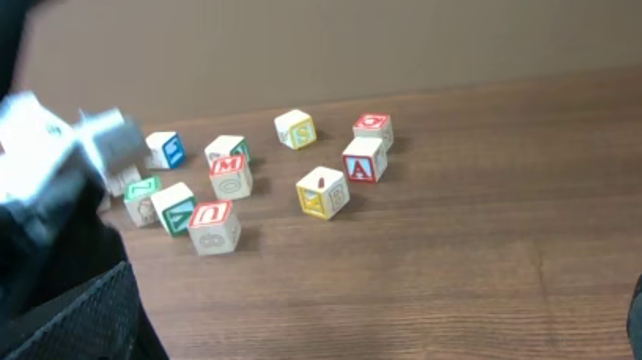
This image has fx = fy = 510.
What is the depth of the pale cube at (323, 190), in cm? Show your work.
Physical size ~ 4.6 cm
Endpoints: (304, 211), (341, 173)
Size in the image = sqrt((341 - 304)**2 + (211 - 173)**2) = 53 px
Depth = focal length * physical size / size in the image = 510 * 4.6 / 53 = 44.3 cm
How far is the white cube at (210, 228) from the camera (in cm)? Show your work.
Physical size ~ 3.9 cm
Endpoints: (189, 232), (240, 224)
Size in the image = sqrt((240 - 189)**2 + (232 - 224)**2) = 52 px
Depth = focal length * physical size / size in the image = 510 * 3.9 / 52 = 38.2 cm
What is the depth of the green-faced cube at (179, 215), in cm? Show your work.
Physical size ~ 4.1 cm
Endpoints: (168, 189), (186, 232)
Size in the image = sqrt((186 - 168)**2 + (232 - 189)**2) = 47 px
Depth = focal length * physical size / size in the image = 510 * 4.1 / 47 = 44.5 cm
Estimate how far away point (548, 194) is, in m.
0.409
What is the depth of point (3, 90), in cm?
16.1
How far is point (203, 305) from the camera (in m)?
0.356
